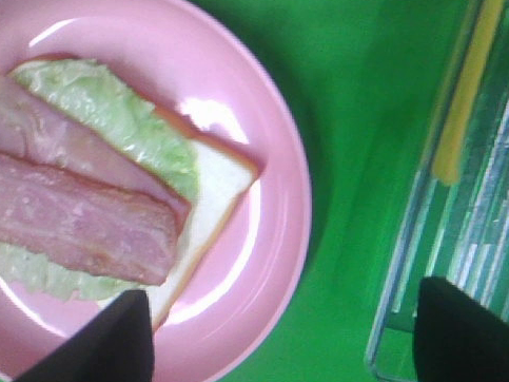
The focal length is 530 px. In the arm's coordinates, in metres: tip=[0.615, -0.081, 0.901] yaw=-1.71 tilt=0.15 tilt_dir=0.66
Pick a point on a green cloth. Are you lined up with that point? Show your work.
Green cloth: at (351, 30)
Where the gripper would land: (298, 181)
Offset right in the picture ≈ 0.023 m
Offset up in the picture ≈ 0.069 m
Picture right, in the arm's axes = (cos(yaw), sin(yaw)) = (cos(-1.71), sin(-1.71)) = (-0.139, -0.990)
Picture up, in the arm's axes = (-sin(yaw), cos(yaw)) = (0.990, -0.139)
Move = offset right × picture right + offset up × picture up = 0.023 × (-0.139, -0.990) + 0.069 × (0.990, -0.139) = (0.065, -0.032) m
Target = tip + move = (0.615, -0.081) + (0.065, -0.032) = (0.680, -0.113) m
Distance to move = √(0.065² + (-0.032)²) = 0.072 m
Lined up (within 0.02 m)? 0.072 ≥ 0.02, so no
